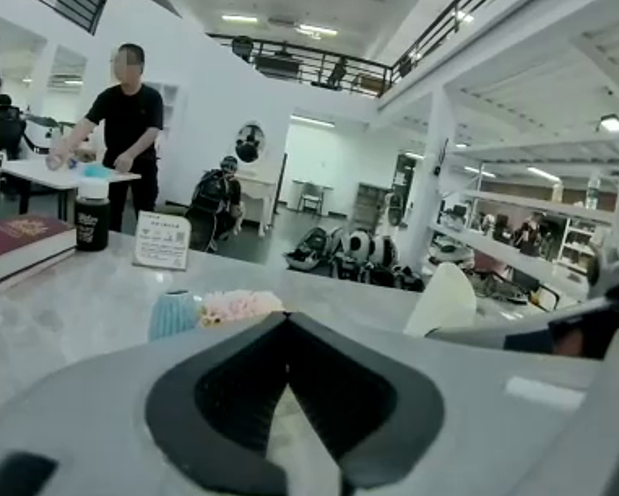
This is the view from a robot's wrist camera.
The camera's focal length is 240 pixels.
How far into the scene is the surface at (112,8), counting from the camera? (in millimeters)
roughly 2157 mm
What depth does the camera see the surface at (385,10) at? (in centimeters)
roughly 442.0 cm
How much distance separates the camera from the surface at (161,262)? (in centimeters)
roughly 48.6 cm
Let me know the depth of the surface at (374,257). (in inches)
roughly 117.1 in
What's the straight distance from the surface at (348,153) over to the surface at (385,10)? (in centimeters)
roughly 409.1 cm
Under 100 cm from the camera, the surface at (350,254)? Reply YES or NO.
NO
